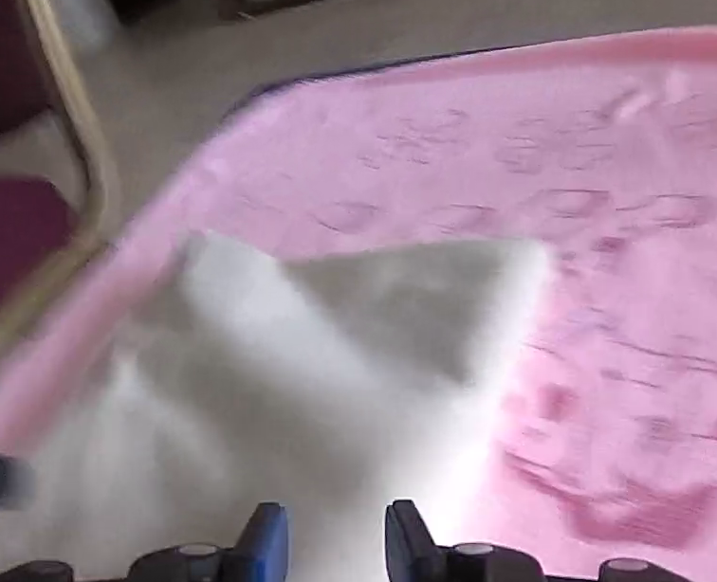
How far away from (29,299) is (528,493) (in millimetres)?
363

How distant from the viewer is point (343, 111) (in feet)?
1.621

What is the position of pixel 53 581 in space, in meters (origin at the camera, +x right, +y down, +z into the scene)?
(-0.039, 0.037, 0.079)

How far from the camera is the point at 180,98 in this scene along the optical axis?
6.618ft

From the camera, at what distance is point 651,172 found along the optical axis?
319mm

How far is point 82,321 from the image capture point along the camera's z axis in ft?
1.330

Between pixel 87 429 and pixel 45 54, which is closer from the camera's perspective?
pixel 87 429

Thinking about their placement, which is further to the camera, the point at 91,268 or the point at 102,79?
the point at 102,79

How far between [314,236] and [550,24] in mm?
1326

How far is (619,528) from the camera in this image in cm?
19.1

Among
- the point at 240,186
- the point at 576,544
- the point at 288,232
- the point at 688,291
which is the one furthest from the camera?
the point at 240,186

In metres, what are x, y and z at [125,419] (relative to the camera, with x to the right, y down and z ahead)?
(-0.095, 0.051, 0.274)

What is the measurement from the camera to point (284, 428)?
0.239 meters

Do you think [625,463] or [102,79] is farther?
[102,79]

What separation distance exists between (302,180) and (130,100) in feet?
6.658

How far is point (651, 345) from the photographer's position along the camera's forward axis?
0.238 meters

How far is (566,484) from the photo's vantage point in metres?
0.206

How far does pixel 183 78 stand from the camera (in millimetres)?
2154

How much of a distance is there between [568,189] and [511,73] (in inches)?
6.06

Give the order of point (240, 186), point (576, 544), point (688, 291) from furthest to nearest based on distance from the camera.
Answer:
1. point (240, 186)
2. point (688, 291)
3. point (576, 544)

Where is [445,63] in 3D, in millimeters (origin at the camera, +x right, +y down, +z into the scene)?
(63, -165, 491)

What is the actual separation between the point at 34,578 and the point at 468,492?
0.510 feet

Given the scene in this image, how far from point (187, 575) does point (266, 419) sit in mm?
162
